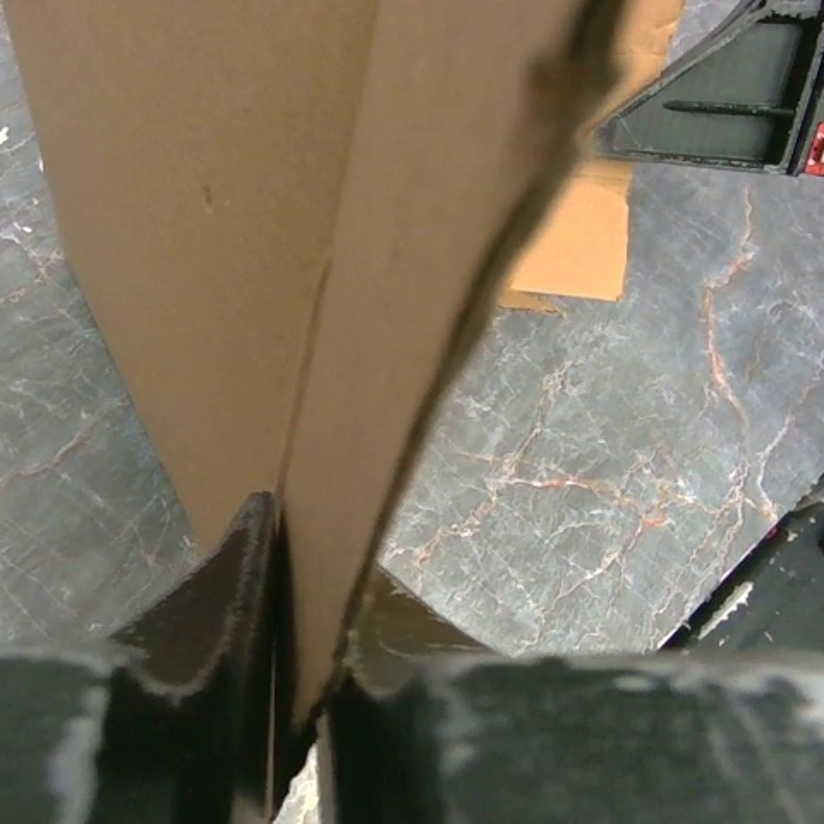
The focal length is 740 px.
Tell me the sideways distance I'd have to cover to line up with the cardboard at pixel (575, 256). Answer: 0.13 meters to the right
how far in front of the tool tip is the cardboard at pixel (575, 256), along the approach Answer: 0.19 meters
